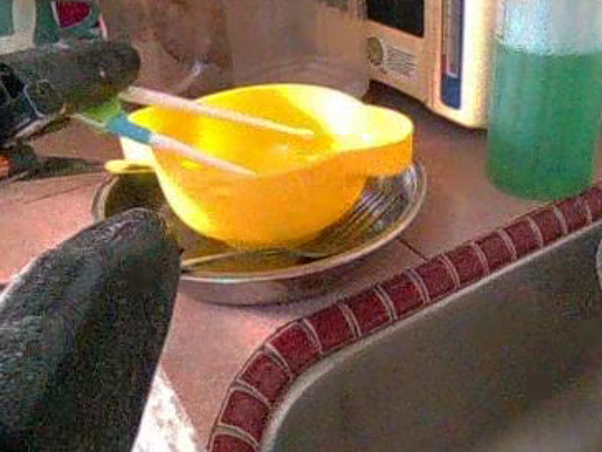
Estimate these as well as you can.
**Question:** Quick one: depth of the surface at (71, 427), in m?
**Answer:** The surface at (71, 427) sits about 0.067 meters away.

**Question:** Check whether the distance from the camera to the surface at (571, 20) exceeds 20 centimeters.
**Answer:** Yes

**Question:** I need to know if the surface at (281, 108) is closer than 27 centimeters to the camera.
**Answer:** No

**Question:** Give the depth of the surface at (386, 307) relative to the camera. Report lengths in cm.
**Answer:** Close to 30.1 centimeters.

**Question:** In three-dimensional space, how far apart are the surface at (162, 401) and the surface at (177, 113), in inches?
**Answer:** About 5.8 inches, straight-line.

